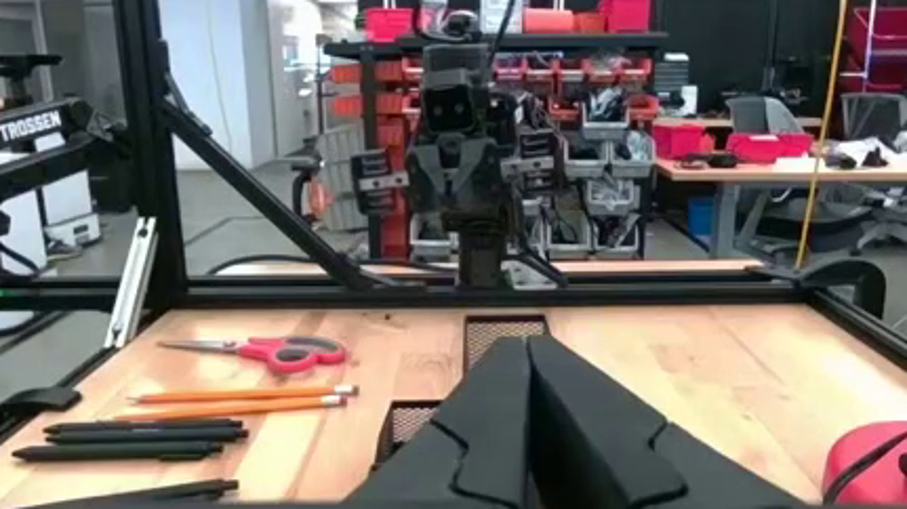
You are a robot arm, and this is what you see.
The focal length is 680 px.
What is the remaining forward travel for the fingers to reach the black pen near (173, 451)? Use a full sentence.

Depth-wise, along the approach, the black pen near (173, 451) lies in front of the fingers by 29.4 cm.

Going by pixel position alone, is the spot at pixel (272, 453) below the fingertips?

Yes.

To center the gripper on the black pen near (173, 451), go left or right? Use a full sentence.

To line up with the black pen near (173, 451), the gripper must shift left.

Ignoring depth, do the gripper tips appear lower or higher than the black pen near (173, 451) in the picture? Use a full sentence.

The gripper tips are higher in the picture.

